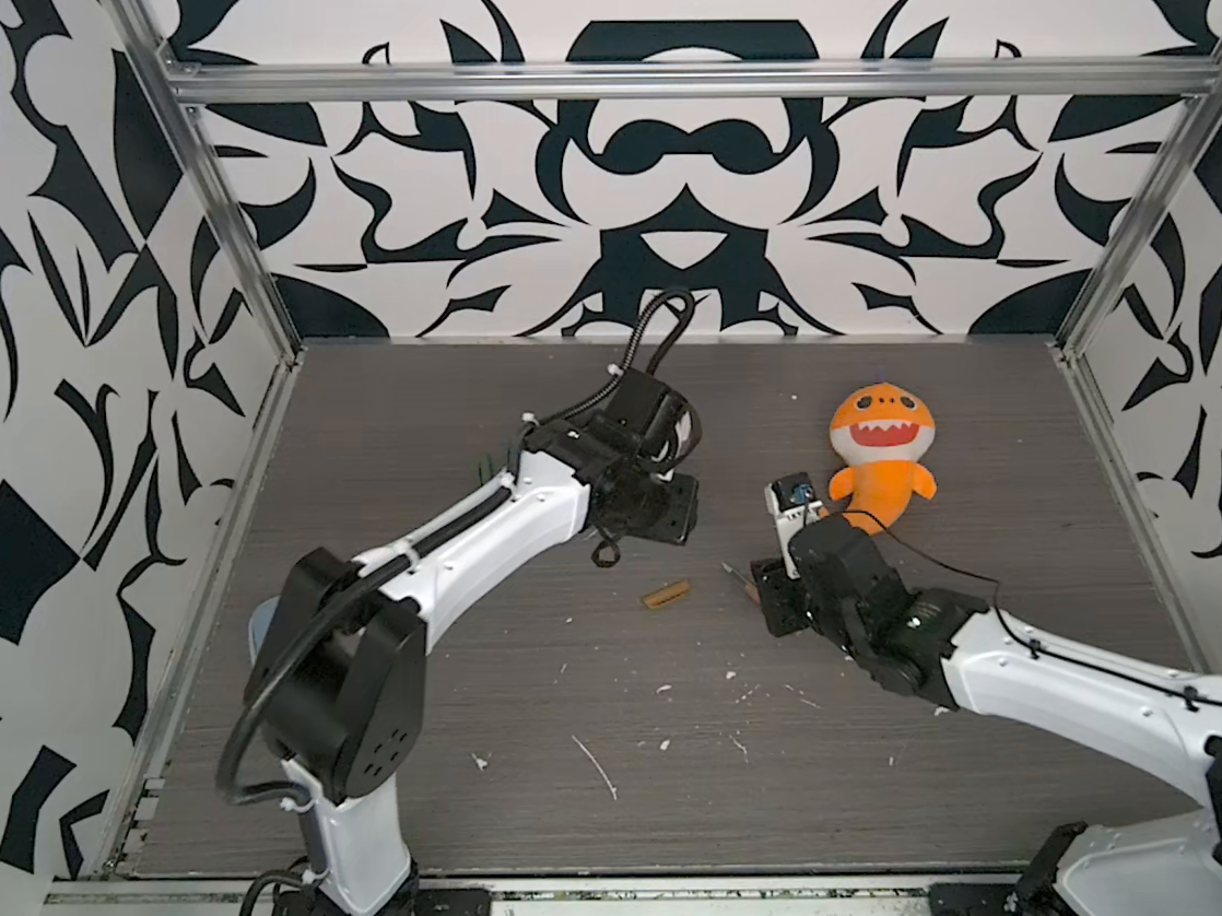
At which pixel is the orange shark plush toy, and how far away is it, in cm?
(880, 432), 103.0 cm
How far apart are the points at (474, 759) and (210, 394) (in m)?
0.608
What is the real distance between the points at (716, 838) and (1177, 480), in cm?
74.1
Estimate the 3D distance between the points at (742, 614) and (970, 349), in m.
0.621
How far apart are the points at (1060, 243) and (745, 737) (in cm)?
81.8
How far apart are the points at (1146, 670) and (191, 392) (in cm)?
106.2
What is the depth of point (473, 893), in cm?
76.5
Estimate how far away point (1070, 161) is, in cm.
107.3
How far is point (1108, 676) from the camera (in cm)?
52.0
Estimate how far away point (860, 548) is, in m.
0.655
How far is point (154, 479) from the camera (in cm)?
96.5
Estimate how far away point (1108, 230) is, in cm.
115.9
